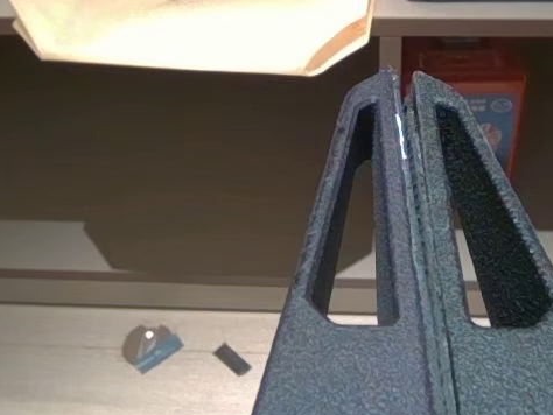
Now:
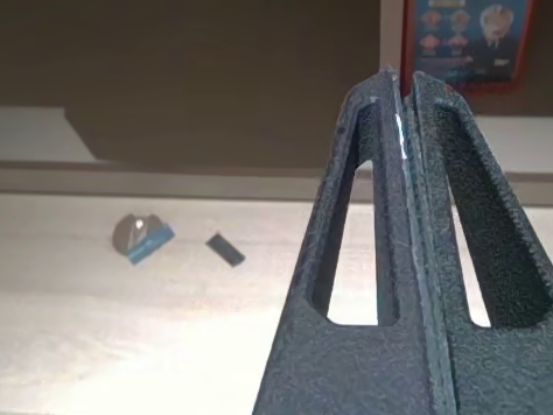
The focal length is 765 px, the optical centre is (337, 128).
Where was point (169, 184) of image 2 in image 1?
[180, 296]
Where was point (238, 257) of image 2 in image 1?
[244, 366]
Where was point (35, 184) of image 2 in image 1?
[52, 295]
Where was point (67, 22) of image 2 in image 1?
[91, 145]
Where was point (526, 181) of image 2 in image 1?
hidden
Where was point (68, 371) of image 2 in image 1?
out of view
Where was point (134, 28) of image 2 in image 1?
[154, 150]
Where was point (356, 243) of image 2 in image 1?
hidden
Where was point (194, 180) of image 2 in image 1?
[204, 290]
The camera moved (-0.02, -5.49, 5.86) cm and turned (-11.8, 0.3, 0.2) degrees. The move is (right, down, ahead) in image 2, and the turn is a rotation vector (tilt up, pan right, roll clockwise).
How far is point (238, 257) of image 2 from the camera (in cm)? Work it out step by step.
Match in image 1: (244, 366)
Lens distortion: small
With the camera's turn undone = (244, 366) rotated by (11.8, -0.3, -0.2) degrees = (244, 202)
Shift in y = 202 - 257 = -55 px
Pixels from centre = 202 - 128 = 74 px
Depth = (focal length * move down - pixels from centre * move ahead) / shift = (765 * (-5.49) - 74 * 5.86) / (-55) = (-4199.85 - 433.64) / (-55) = -4633.49 / (-55) = 84.2 cm
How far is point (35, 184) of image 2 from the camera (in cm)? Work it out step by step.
Match in image 1: (52, 295)
Lens distortion: small
With the camera's turn undone = (52, 295) rotated by (11.8, -0.3, -0.2) degrees = (54, 136)
Shift in y = 136 - 184 = -48 px
Pixels from centre = 136 - 128 = 8 px
Depth = (focal length * move down - pixels from centre * move ahead) / shift = (765 * (-5.49) - 8 * 5.86) / (-48) = (-4199.85 - 46.88) / (-48) = -4246.73 / (-48) = 88.5 cm
